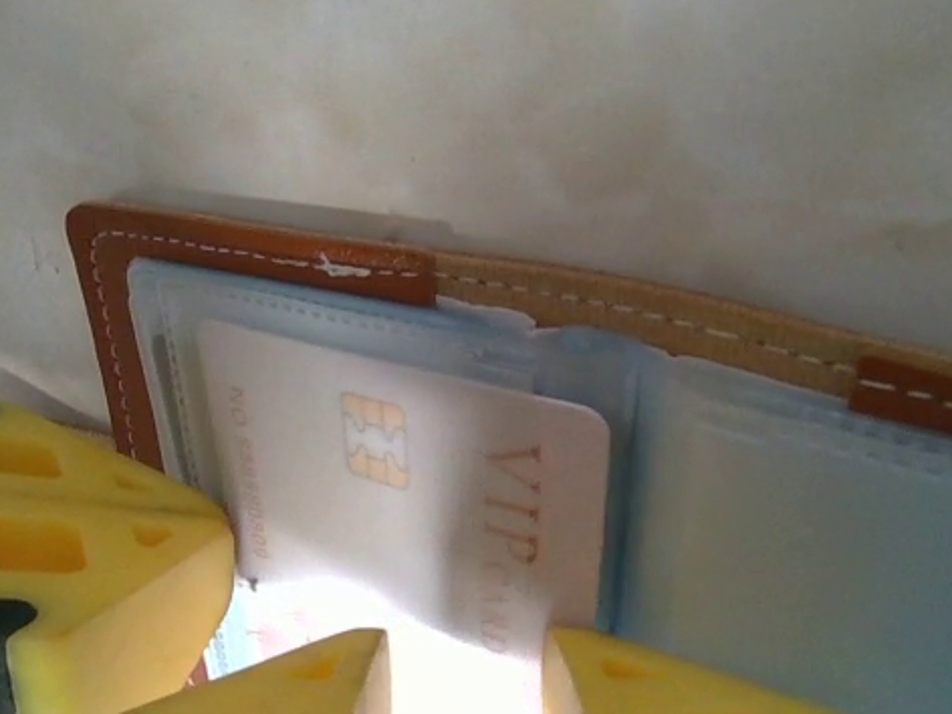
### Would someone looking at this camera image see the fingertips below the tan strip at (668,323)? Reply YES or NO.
YES.

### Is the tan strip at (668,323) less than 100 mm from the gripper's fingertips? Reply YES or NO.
YES.

